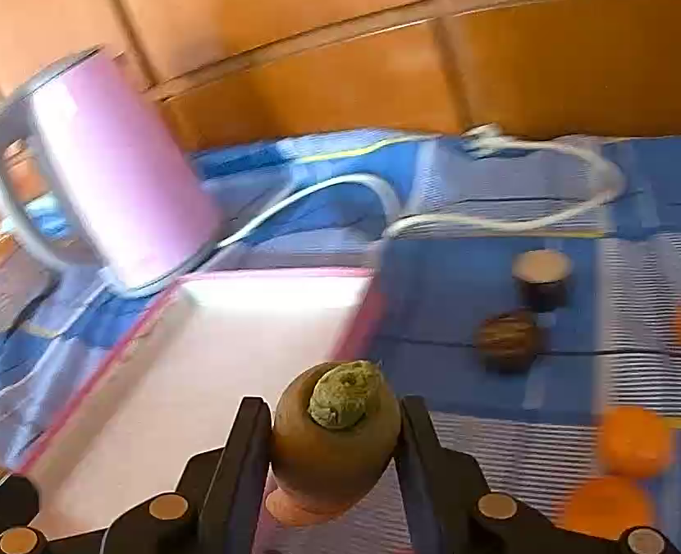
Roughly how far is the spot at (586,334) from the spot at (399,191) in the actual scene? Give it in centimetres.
25.3 centimetres
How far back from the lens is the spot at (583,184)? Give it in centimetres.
38.3 centimetres
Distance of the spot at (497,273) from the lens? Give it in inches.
13.5 inches
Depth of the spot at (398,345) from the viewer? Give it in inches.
12.8 inches
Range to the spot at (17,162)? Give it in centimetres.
83.2 centimetres
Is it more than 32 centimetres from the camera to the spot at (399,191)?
Yes
